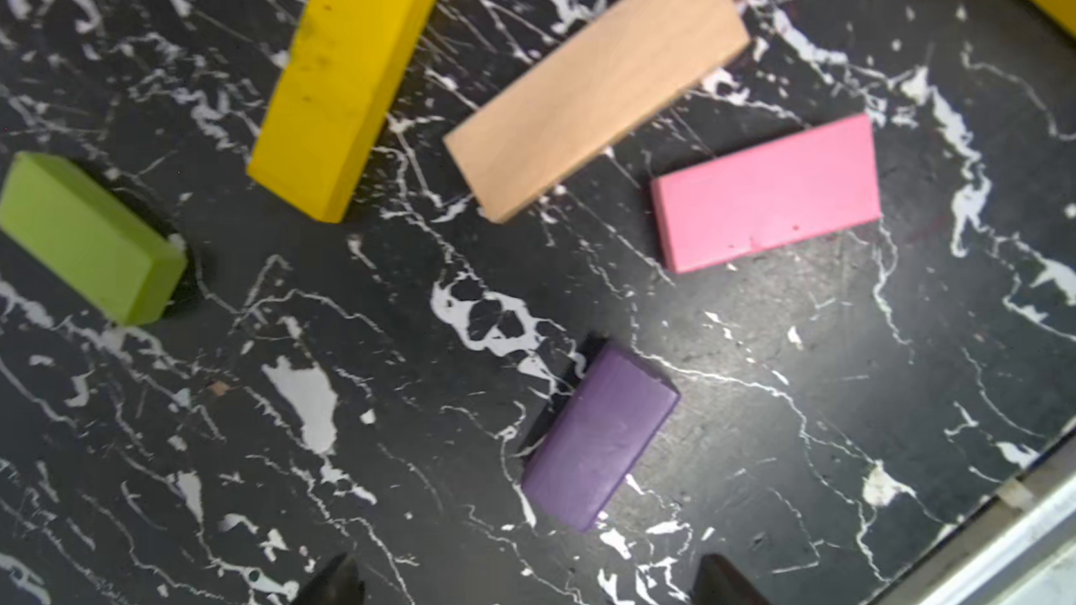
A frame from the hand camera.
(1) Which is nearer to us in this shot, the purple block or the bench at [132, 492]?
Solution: purple block
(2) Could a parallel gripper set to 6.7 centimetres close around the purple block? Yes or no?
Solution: Yes.
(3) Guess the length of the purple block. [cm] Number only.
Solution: 6.2
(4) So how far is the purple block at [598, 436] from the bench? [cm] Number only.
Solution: 21.5
